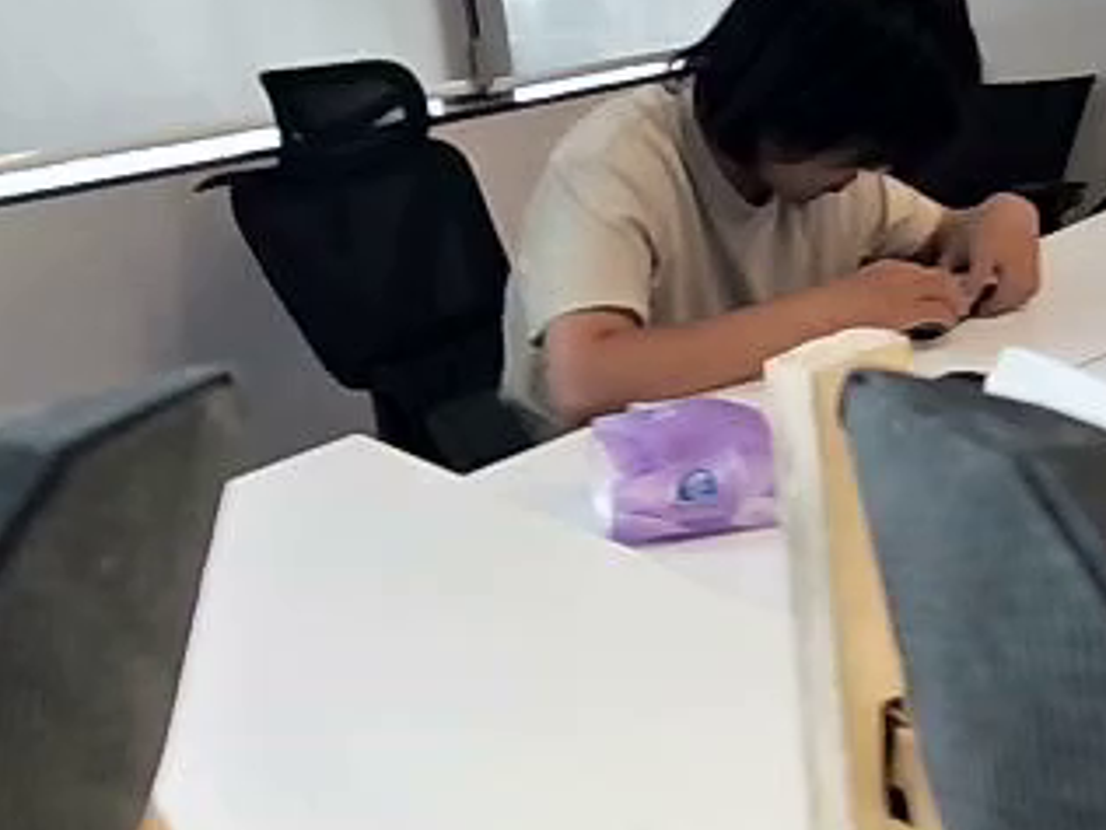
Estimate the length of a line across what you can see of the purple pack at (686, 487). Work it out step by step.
True size ≈ 8.9 cm
Edge pixels: (675, 403), (694, 538)
Size in pixels = √((694 - 675)² + (538 - 403)²) = 136 px
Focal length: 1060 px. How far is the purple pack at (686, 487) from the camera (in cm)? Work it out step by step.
Depth = focal length · true size / size in pixels = 1060 · 8.9 / 136 = 69.4 cm
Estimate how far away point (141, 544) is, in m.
0.080
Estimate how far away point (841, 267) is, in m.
0.995
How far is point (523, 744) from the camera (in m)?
0.473
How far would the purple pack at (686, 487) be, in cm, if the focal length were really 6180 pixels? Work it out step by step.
Depth = focal length · true size / size in pixels = 6180 · 8.9 / 136 = 404.4 cm
